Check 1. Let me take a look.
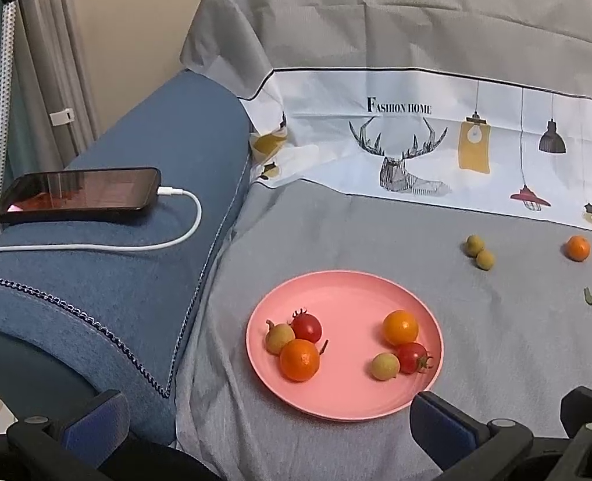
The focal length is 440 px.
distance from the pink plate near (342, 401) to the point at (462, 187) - 47.4 centimetres
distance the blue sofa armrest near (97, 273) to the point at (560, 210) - 71.7 centimetres
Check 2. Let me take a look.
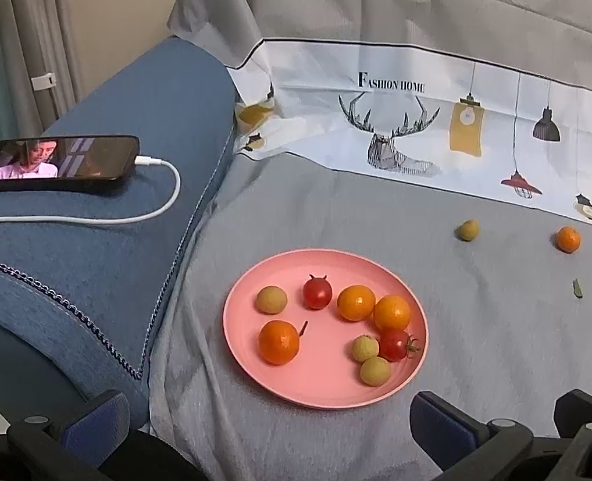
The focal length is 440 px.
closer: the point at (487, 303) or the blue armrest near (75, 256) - the blue armrest near (75, 256)
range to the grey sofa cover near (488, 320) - 44.6 centimetres
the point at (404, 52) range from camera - 70.6 centimetres
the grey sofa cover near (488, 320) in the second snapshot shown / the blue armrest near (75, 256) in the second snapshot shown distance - 41.6 centimetres
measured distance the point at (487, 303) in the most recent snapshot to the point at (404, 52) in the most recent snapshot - 47.3 centimetres
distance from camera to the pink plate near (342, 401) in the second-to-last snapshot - 37.8 centimetres
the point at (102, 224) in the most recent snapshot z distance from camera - 30.6 centimetres
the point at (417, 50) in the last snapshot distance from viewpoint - 70.1 centimetres
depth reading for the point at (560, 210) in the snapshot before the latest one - 66.2 centimetres
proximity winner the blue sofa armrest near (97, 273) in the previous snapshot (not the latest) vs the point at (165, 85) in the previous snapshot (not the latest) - the blue sofa armrest near (97, 273) in the previous snapshot (not the latest)
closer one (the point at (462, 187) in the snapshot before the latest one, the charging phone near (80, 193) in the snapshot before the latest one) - the charging phone near (80, 193) in the snapshot before the latest one
